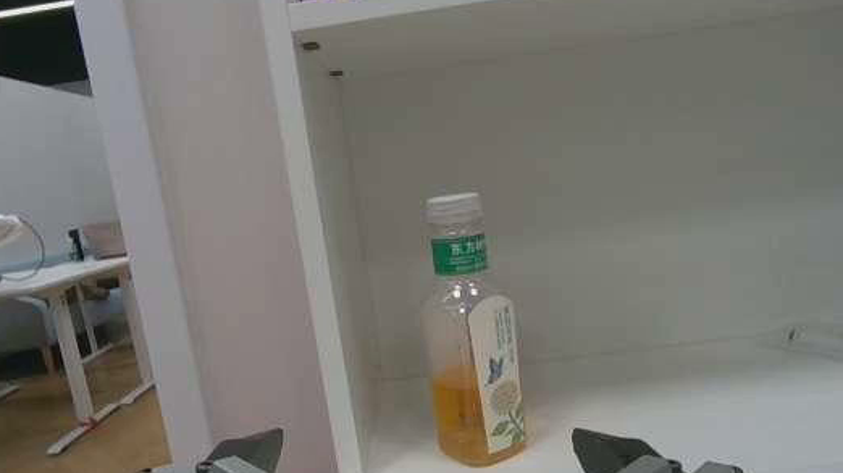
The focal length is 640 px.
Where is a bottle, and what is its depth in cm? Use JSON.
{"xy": [467, 318], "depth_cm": 45.8}
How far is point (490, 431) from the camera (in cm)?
47.5
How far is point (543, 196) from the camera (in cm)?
67.4
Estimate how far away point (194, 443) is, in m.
0.748
